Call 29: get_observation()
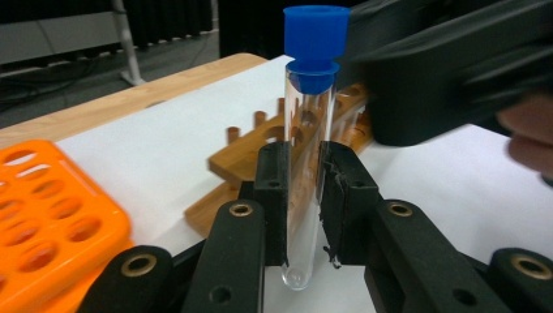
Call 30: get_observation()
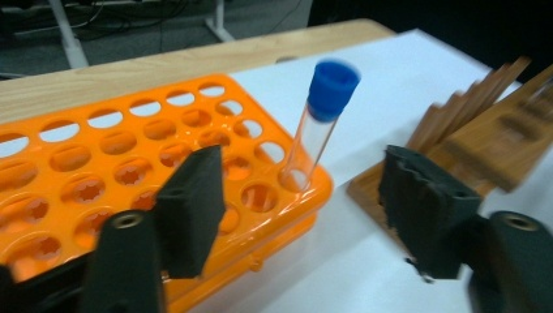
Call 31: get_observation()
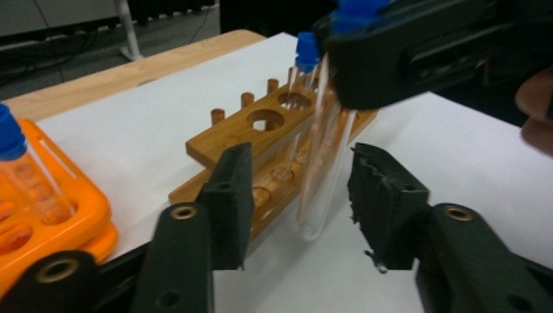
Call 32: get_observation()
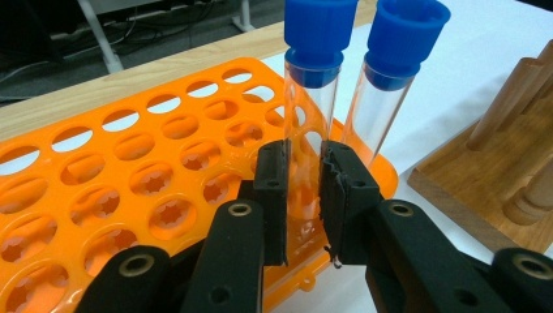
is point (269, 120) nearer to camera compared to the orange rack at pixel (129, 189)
No
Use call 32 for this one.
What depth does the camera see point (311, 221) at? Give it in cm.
9.2
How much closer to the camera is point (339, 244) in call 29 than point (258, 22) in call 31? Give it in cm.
129.6
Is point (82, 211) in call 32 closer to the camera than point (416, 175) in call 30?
No
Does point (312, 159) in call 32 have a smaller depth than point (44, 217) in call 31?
Yes
